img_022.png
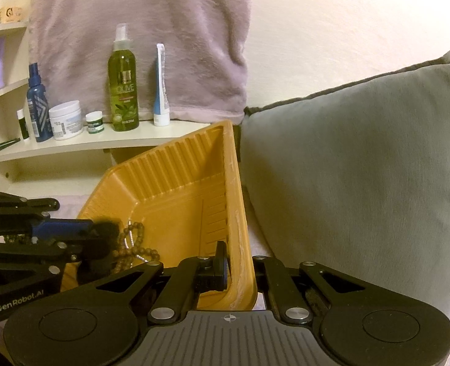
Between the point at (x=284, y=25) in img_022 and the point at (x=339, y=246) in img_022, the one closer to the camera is the point at (x=339, y=246) in img_022.
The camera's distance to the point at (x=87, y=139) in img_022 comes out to 33 cm.
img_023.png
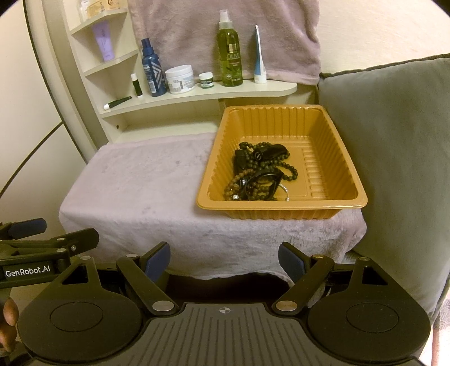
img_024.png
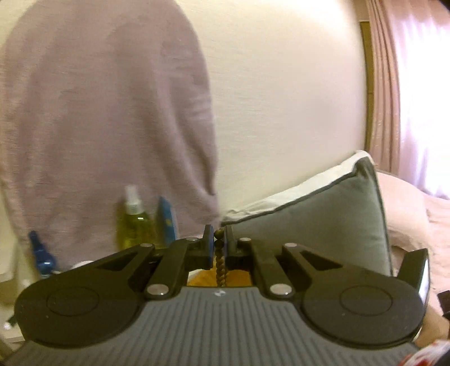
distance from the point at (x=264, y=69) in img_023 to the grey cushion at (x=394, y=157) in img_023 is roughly 31 cm
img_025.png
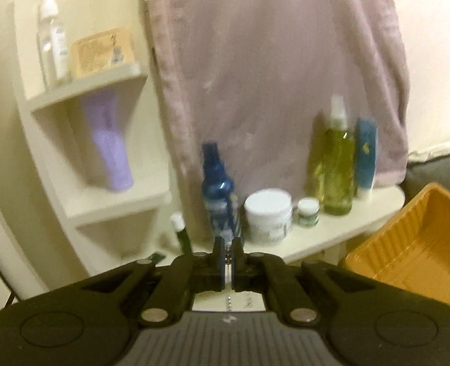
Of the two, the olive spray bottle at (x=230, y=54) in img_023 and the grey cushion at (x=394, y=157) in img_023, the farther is the olive spray bottle.
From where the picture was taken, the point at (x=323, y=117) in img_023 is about 35 cm away.
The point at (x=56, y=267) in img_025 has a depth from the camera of 35 cm.
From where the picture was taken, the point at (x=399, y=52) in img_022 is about 36 cm away.
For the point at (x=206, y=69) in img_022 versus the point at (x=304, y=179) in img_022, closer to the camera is the point at (x=304, y=179) in img_022.
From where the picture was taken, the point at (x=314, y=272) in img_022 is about 8 cm away.
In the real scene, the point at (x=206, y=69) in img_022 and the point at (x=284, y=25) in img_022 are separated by 18 cm, point to point.
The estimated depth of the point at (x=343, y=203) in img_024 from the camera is 35 cm.
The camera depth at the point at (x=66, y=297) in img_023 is 5 cm.
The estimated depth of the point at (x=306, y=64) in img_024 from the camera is 71 cm.
